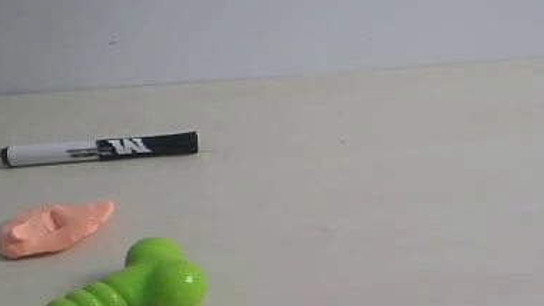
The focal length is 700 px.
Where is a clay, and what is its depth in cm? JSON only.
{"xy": [49, 228], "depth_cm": 46.4}
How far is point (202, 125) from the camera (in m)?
0.610
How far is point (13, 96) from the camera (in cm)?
66.3
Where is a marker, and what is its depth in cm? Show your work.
Position in the image: (173, 143)
Endpoints: (0, 157), (198, 142)
Apparent size = √((198 − 0)² + (157 − 142)²) = 199 px
Physical size ≈ 14.8 cm
Distance from the camera = focal length × physical size / apparent size = 700 × 14.8 / 199 = 52.1 cm
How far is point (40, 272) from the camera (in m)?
0.438
